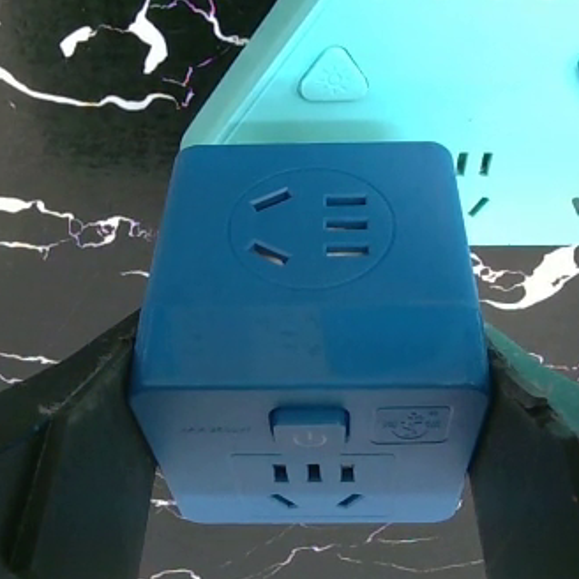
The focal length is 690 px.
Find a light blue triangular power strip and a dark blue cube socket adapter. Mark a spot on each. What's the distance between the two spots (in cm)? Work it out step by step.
Light blue triangular power strip: pixel (473, 11), depth ≈ 15.0 cm
Dark blue cube socket adapter: pixel (309, 382), depth ≈ 11.1 cm
Gap across the image ≈ 8.1 cm
Depth gap = 15.0 − 11.1 = 3.9 cm
Total distance = √(gap across the image² + depth gap²) = √(8.1² + 3.9²) = 9.0 cm
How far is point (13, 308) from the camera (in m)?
0.237
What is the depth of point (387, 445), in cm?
12.2
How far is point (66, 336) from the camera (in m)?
0.244
